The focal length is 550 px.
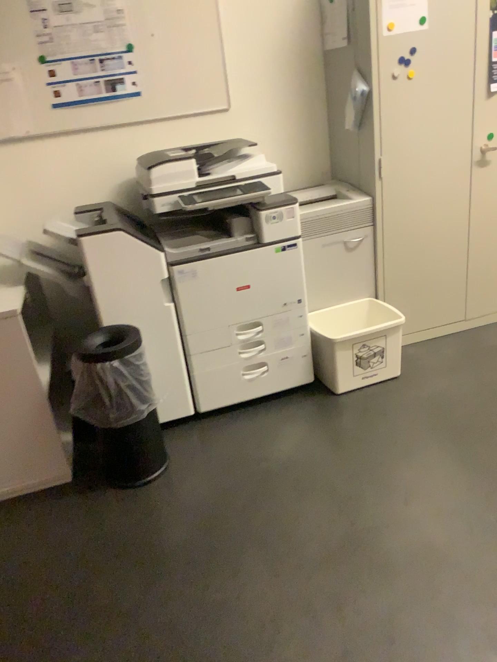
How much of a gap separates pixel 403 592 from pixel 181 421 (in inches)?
48.5

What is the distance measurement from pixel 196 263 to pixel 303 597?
1273 mm

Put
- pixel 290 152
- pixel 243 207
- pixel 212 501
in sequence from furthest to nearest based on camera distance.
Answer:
pixel 290 152
pixel 243 207
pixel 212 501

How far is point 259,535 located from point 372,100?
6.03ft

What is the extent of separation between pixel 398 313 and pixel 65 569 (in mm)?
1927

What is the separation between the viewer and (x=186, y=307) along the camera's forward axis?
2.29m

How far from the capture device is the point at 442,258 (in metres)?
2.80

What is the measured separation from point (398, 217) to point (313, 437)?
1.14 m

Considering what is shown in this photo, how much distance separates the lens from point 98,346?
2.06 metres

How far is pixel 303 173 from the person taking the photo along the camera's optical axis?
2.93 m

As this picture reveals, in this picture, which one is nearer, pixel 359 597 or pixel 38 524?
pixel 359 597

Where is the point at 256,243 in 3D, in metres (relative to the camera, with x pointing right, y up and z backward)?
(0.04, 0.34, -2.28)

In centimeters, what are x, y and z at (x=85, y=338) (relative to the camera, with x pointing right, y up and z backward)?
(-64, -6, -216)

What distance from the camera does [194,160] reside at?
232cm

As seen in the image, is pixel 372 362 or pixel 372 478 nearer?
pixel 372 478

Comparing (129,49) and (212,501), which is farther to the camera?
(129,49)

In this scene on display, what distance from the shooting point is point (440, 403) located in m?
2.40

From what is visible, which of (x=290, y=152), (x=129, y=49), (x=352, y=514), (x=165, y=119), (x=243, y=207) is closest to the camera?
(x=352, y=514)

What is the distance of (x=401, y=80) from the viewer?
2.40m

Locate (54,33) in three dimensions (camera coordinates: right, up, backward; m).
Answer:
(-0.84, 1.26, -2.38)

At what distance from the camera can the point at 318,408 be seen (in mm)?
2500

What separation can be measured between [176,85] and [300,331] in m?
1.31

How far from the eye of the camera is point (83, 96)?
2496 millimetres
